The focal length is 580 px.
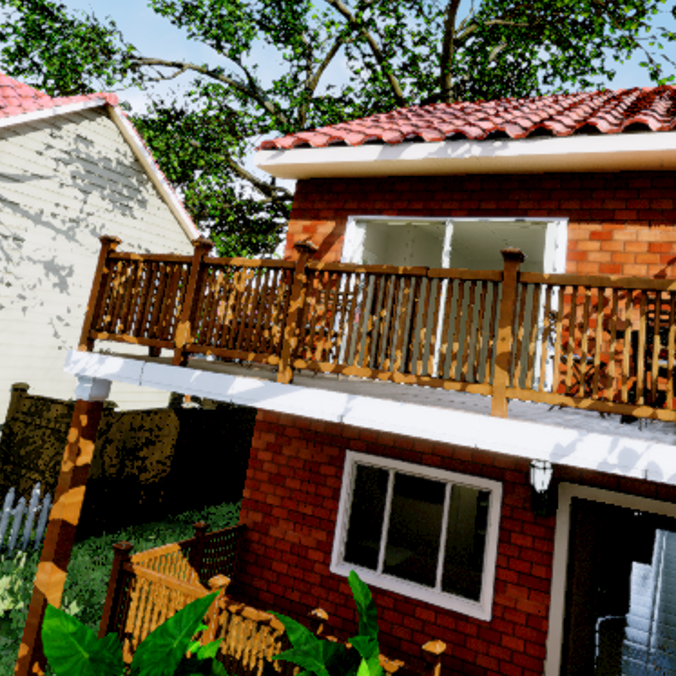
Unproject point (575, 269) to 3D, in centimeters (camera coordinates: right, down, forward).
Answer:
(272, -80, 627)

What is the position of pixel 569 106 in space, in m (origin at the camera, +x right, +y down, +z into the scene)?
(3.45, -3.45, 7.83)

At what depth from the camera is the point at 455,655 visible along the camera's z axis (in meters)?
6.73

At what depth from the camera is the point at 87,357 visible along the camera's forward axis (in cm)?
570

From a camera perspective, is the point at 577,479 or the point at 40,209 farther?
the point at 40,209

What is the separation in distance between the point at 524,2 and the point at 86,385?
17393 millimetres

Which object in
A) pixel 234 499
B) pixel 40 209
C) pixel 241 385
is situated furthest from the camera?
pixel 234 499

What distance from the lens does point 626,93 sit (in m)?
8.54

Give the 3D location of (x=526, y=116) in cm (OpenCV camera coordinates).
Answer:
(243, -286, 689)

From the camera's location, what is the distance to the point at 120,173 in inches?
607

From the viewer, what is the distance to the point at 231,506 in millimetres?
15390

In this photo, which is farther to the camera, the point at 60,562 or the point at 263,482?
the point at 263,482

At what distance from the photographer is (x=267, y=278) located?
484 centimetres

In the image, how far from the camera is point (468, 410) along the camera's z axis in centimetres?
401

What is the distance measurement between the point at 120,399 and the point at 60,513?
11.2 meters

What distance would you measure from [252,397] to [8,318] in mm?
11211

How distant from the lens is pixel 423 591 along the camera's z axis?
696cm

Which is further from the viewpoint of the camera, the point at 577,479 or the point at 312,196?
the point at 312,196

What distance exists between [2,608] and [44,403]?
194 inches

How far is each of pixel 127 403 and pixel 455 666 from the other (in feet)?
40.2

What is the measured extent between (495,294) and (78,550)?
10414mm

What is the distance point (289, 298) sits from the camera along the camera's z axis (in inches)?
185

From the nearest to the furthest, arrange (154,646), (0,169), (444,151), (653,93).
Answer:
1. (154,646)
2. (444,151)
3. (653,93)
4. (0,169)
